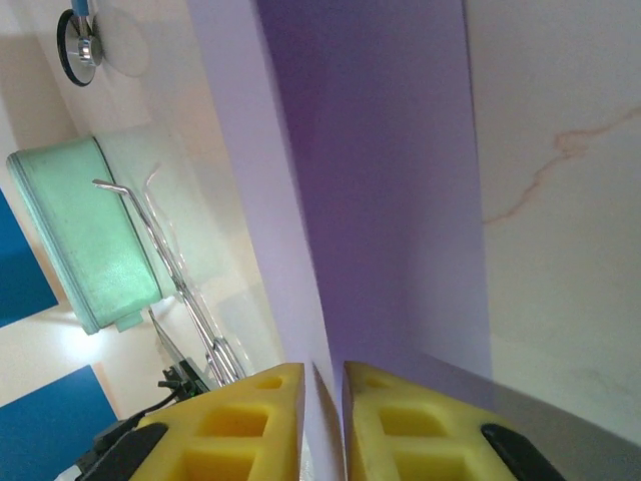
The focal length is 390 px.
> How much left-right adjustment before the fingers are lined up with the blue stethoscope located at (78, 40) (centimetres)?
15.6 cm left
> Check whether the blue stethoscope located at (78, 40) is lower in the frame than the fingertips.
no
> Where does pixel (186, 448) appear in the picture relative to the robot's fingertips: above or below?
below
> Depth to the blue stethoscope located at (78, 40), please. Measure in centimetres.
24.8 cm
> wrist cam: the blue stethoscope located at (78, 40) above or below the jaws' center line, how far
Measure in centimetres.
7.5 cm up
